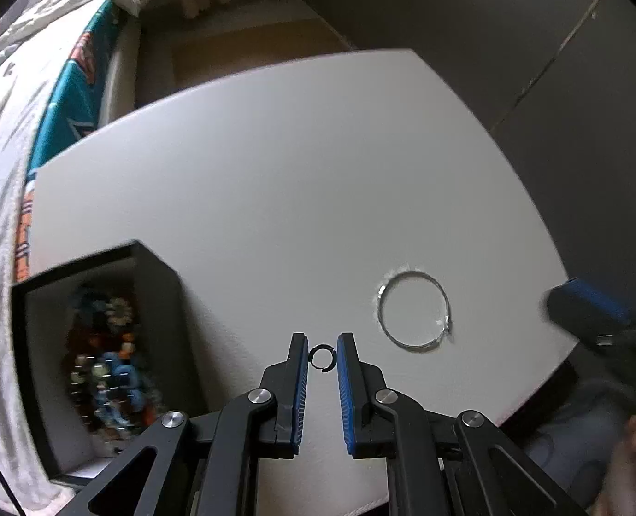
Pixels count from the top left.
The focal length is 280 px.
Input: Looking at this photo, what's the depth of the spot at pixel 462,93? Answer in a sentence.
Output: It's 576 mm away.
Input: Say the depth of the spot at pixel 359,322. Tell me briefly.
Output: Looks like 167 mm.
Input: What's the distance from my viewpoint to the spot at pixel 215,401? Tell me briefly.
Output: Estimated at 143 mm.
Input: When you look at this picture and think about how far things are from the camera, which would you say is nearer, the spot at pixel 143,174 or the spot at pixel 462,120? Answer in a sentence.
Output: That would be the spot at pixel 143,174.
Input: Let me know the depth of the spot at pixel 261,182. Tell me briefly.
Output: About 188 mm.
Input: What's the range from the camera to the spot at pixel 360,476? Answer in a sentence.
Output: It's about 134 mm away.
